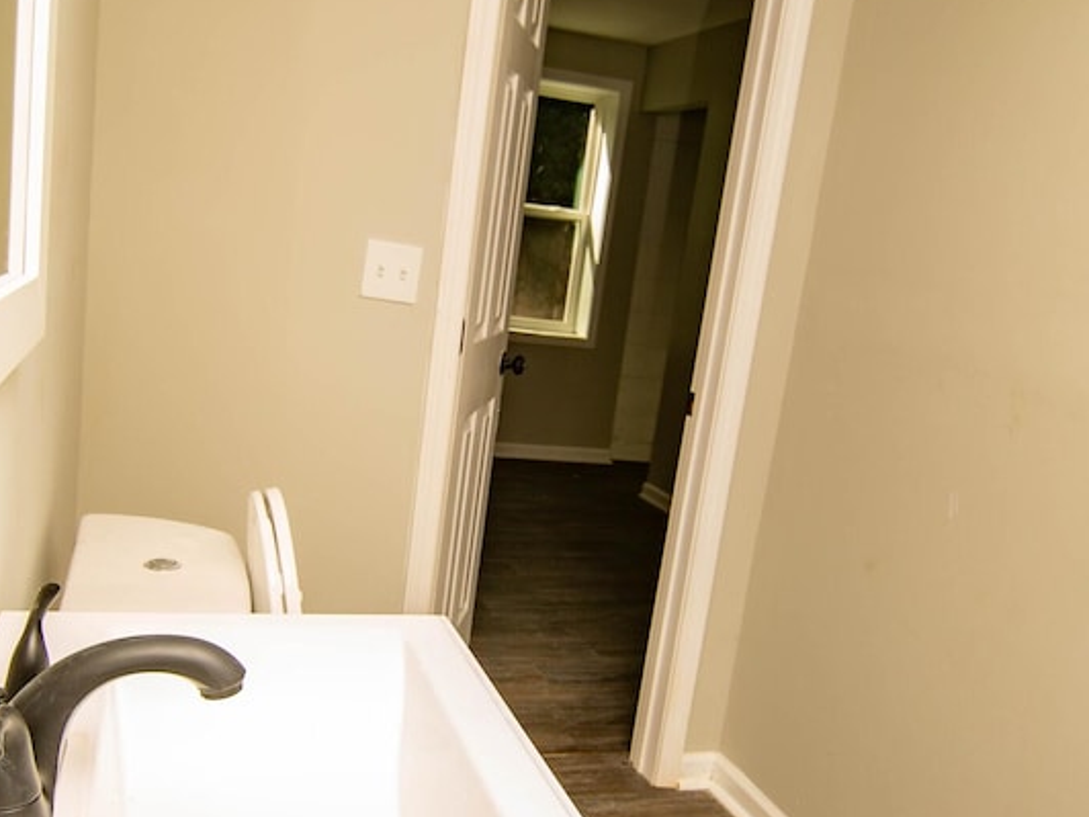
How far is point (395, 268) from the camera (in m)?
2.355
